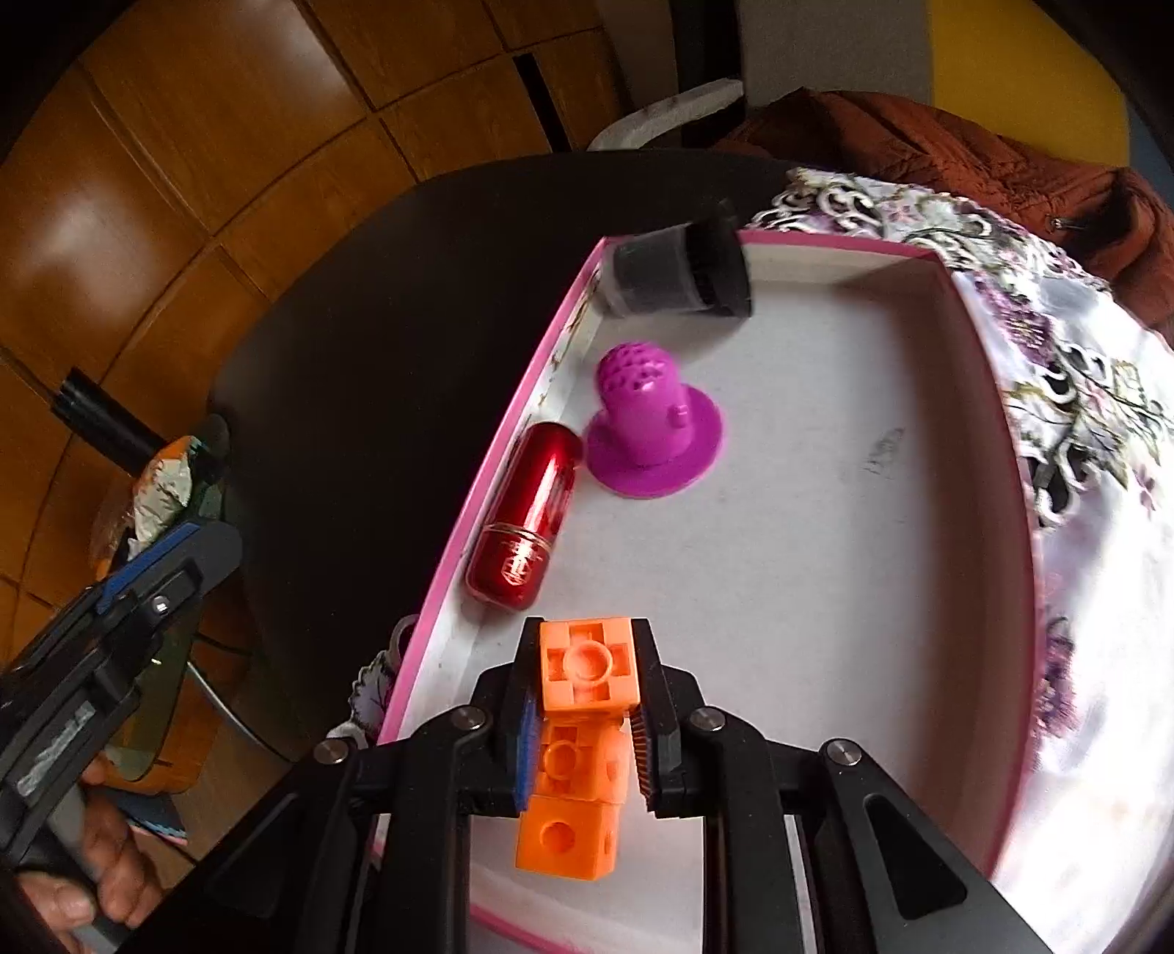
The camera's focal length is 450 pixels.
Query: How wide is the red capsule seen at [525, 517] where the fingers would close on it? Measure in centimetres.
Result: 2.6 cm
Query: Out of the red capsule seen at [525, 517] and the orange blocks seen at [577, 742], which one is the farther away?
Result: The red capsule
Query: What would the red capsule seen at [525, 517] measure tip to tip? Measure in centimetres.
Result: 7.1 cm
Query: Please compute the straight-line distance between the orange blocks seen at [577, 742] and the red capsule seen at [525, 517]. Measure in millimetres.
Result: 81 mm
